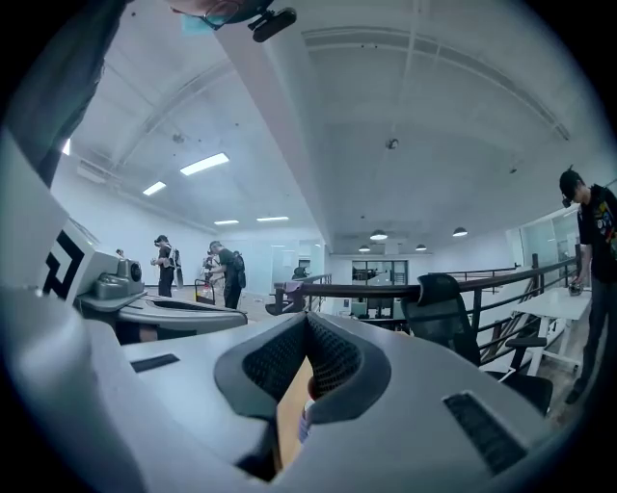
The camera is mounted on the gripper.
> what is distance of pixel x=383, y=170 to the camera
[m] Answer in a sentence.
Relative to the camera, pixel x=383, y=170 sits at a depth of 2.76 m.
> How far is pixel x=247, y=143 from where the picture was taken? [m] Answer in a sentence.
Pixel x=247, y=143 appears at a camera distance of 2.44 m.
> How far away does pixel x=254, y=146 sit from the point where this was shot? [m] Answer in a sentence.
The distance from the camera to pixel x=254, y=146 is 2.52 m.
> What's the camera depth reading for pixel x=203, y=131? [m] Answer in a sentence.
Looking through the camera, pixel x=203, y=131 is about 2.00 m away.
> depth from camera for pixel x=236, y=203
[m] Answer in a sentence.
The distance between the lens and pixel x=236, y=203 is 4.44 m.
